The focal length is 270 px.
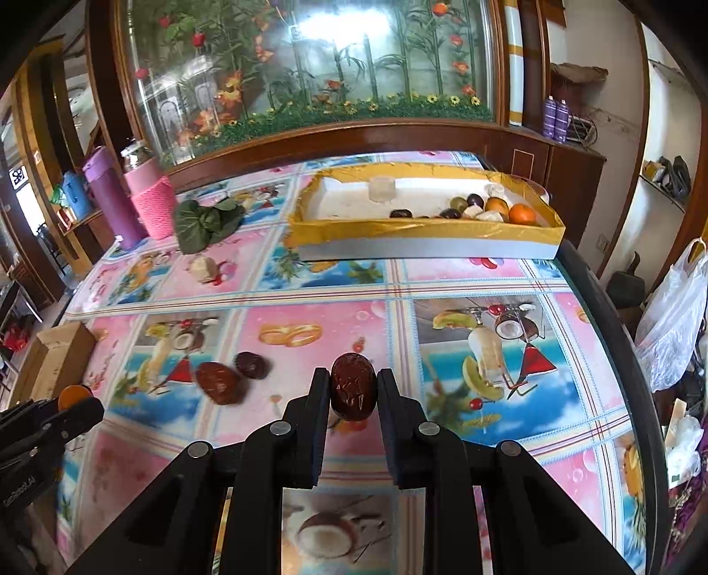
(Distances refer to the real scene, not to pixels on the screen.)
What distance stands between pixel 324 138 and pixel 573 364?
3.912 ft

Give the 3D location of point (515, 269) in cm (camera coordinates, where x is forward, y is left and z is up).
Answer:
(24.0, -17.0, 3.7)

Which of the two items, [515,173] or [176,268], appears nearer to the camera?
[176,268]

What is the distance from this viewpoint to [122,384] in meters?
0.194

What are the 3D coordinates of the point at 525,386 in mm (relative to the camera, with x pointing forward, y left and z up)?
(159, -125, -58)

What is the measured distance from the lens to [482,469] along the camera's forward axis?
0.059 meters

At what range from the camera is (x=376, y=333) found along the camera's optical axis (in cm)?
20.9

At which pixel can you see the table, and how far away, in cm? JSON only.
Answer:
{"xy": [443, 274], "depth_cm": 24.5}

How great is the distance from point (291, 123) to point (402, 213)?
1086 mm

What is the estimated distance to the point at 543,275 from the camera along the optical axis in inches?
9.01

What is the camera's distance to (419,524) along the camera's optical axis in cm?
11.2

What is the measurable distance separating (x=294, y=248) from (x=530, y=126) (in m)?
1.458

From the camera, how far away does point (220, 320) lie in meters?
0.238

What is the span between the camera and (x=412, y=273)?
252 mm

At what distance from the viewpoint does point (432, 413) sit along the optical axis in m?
0.159

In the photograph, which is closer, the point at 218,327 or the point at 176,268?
the point at 218,327

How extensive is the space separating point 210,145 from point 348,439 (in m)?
1.433

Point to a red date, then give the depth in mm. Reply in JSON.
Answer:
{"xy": [353, 392], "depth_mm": 111}
